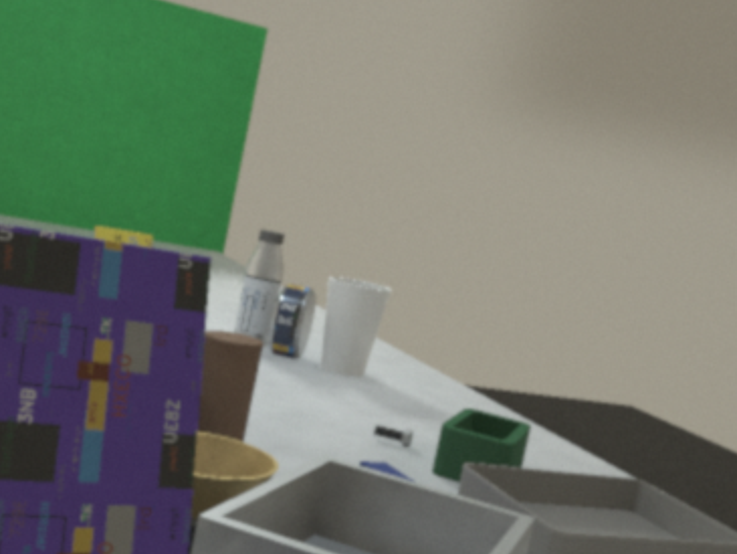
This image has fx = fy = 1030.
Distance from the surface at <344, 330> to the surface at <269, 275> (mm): 131
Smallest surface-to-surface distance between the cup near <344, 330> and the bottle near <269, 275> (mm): 76
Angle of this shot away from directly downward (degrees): 85
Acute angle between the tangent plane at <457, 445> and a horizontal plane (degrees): 90
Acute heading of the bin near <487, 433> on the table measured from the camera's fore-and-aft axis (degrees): 17
